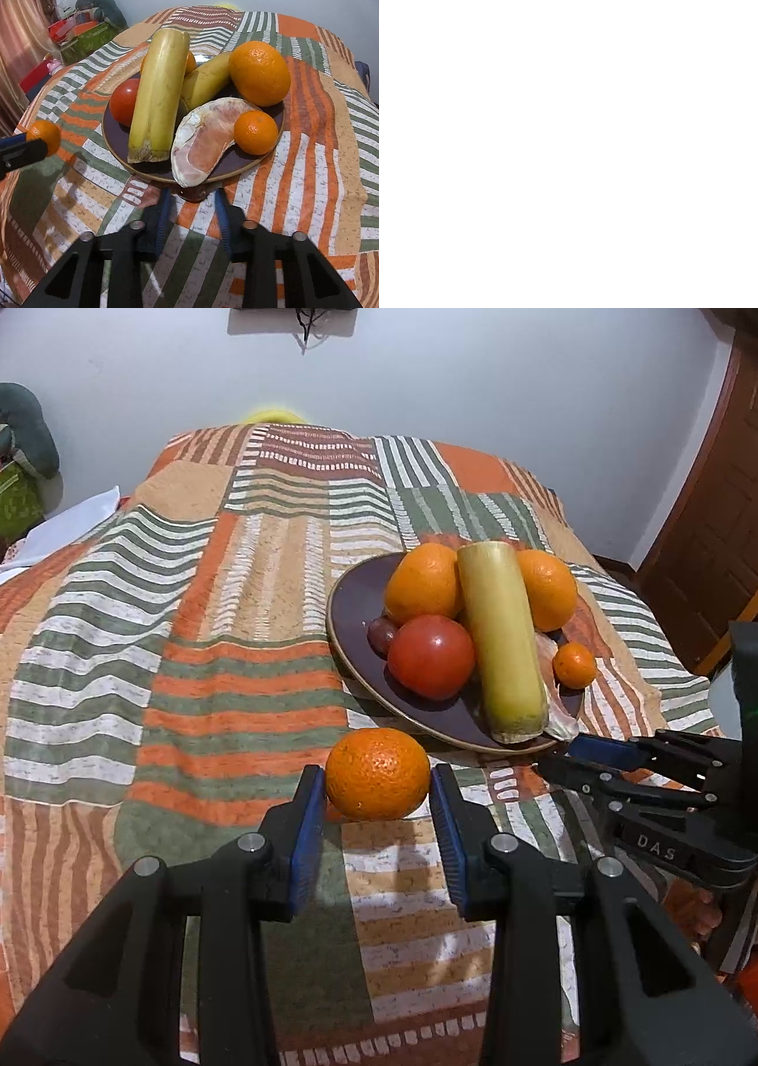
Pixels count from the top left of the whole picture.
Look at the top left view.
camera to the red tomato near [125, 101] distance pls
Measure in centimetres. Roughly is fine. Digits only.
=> 13
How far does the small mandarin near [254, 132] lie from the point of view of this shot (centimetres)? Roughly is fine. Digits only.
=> 11
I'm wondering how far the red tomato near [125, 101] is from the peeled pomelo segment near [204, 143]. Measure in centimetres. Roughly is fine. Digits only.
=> 8
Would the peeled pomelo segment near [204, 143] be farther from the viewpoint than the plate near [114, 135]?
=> Nope.
